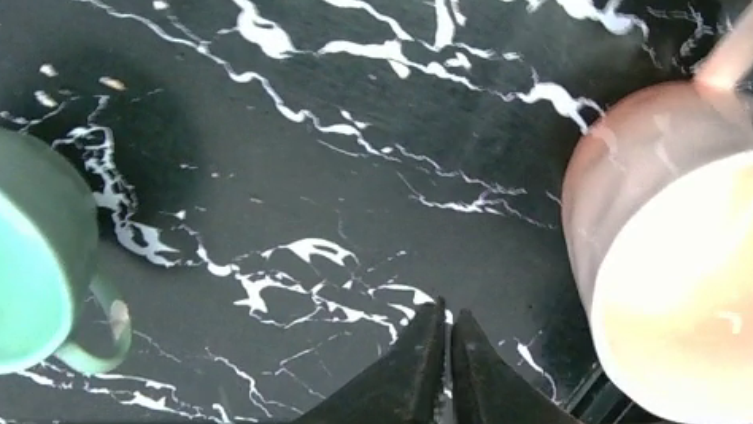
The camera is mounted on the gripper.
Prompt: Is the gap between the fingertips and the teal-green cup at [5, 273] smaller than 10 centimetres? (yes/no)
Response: No.

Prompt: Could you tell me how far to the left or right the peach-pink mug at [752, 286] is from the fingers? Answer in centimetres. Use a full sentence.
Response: To line the gripper up with the peach-pink mug at [752, 286], it needs to move 10.8 centimetres right.

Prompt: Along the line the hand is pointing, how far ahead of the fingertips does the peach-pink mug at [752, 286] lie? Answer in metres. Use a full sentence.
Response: Measured along the approach axis, the fingertips are short of the peach-pink mug at [752, 286] by 0.050 metres.

